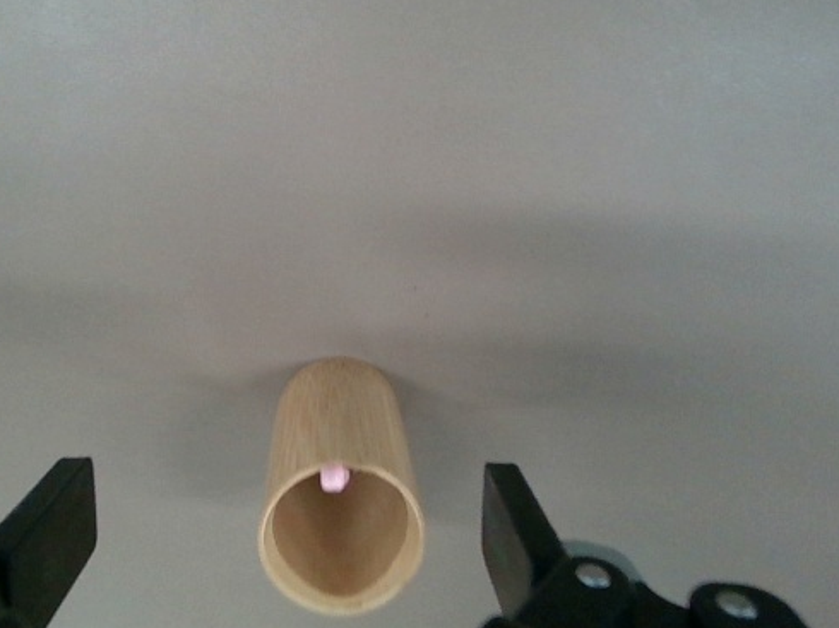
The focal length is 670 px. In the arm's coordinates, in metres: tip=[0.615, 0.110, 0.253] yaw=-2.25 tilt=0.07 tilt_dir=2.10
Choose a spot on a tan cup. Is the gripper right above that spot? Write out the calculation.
Tan cup: at (339, 553)
Spot straight below the gripper: (326, 259)
Error right in the picture ~ 0.007 m
Error up in the picture ~ -0.144 m
Picture right, in the arm's axes = (cos(yaw), sin(yaw)) = (cos(-2.25), sin(-2.25)) = (-0.628, -0.778)
Picture up, in the arm's axes = (-sin(yaw), cos(yaw)) = (0.778, -0.628)
Move = error right * picture right + error up * picture up = 0.007 * (-0.628, -0.778) + (-0.144) * (0.778, -0.628) = (-0.116, 0.085) m
Target = tip + move = (0.615, 0.110) + (-0.116, 0.085) = (0.499, 0.195) m
Distance to move = sqrt((-0.116)**2 + 0.085**2) = 0.144 m
Lined up (within 0.02 m)? 0.144 >= 0.02, so no
